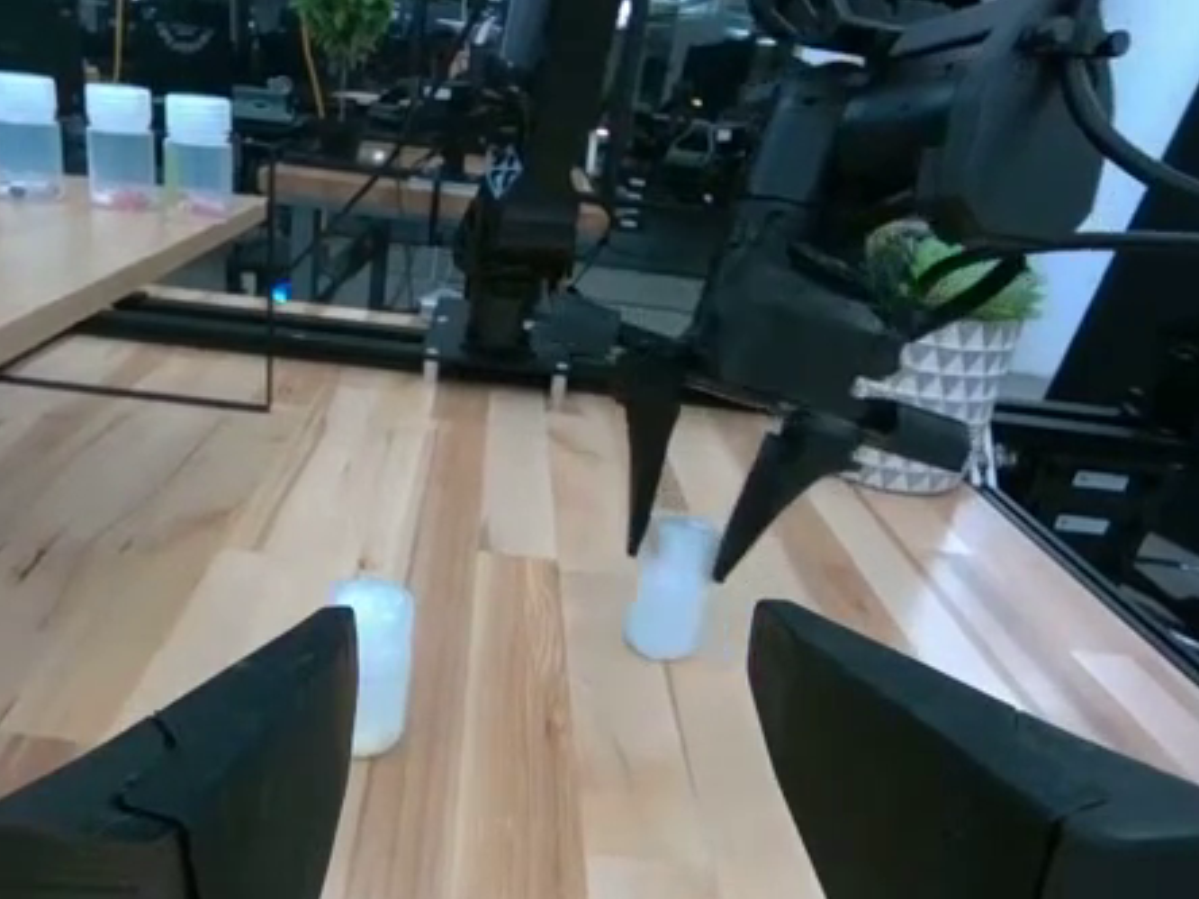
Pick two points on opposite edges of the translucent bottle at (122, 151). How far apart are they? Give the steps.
Real size ≈ 6.0 cm
Edges: (122, 85), (122, 209)
Size in pixels = 209 − 85 = 124 px
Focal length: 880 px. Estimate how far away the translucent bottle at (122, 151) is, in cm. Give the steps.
Depth = focal length × real size / size in pixels = 880 × 6.0 / 124 = 42.6 cm
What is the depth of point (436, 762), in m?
0.326
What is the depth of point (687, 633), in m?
0.403
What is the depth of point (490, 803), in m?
0.310
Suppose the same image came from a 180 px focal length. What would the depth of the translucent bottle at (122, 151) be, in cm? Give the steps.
Depth = focal length × real size / size in pixels = 180 × 6.0 / 124 = 8.7 cm
